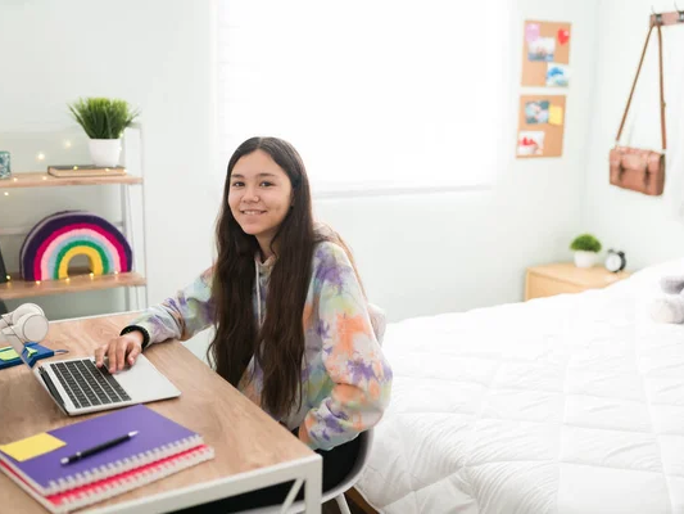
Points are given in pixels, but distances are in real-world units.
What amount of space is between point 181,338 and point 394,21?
7.00 ft

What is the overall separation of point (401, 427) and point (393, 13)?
2059mm

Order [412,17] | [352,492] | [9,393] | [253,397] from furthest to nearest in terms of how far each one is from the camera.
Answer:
[412,17], [352,492], [253,397], [9,393]

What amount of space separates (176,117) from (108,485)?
7.12 ft

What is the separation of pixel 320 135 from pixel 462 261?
1004 mm

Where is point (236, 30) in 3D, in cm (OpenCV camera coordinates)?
(-42, -90, 319)

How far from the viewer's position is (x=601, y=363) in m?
2.49

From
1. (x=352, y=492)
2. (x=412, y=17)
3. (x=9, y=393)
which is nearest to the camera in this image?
(x=9, y=393)

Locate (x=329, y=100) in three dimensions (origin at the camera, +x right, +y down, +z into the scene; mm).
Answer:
(-55, -667, 3443)

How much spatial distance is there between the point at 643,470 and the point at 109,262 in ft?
5.99

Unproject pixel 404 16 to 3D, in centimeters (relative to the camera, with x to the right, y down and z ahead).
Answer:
(28, -106, 355)

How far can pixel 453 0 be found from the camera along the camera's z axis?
12.0ft

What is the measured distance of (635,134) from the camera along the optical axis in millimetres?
3906

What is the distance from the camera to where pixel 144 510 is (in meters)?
1.12

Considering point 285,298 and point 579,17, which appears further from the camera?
point 579,17

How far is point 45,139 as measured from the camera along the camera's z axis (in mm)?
2852

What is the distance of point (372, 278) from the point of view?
3.69 metres

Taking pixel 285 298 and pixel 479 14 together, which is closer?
pixel 285 298

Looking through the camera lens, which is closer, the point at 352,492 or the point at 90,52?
the point at 352,492

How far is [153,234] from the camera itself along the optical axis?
3.16 m

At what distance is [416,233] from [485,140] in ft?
1.88

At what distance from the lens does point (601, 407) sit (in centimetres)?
214

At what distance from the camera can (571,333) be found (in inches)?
110
